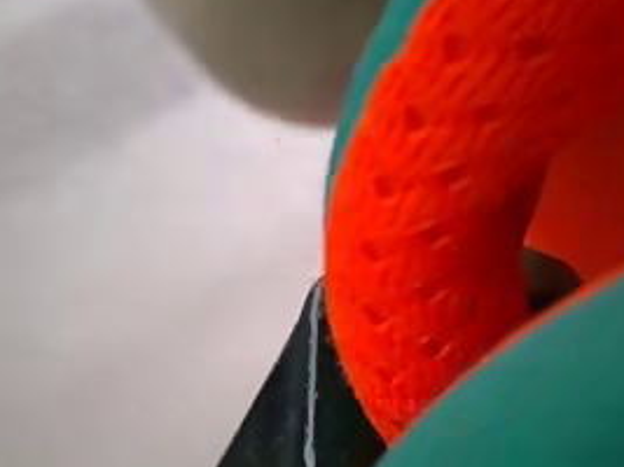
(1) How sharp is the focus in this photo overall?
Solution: Soft and somewhat blurry
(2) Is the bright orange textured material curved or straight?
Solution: Curved
(3) Find the distance between the orange strap seen at column 543, row 82 and the camera. In mm, please. Leave out the unit.
Solution: 60
(4) Are the camera and pixel column 407, row 337 less than 30 millimeters apart? Return a boolean.
Solution: False
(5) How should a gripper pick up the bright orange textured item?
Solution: Pinch it gently but firmly, as it looks soft and could deform or slip.
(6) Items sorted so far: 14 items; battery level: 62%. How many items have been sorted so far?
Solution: So far, 14 items have been sorted.
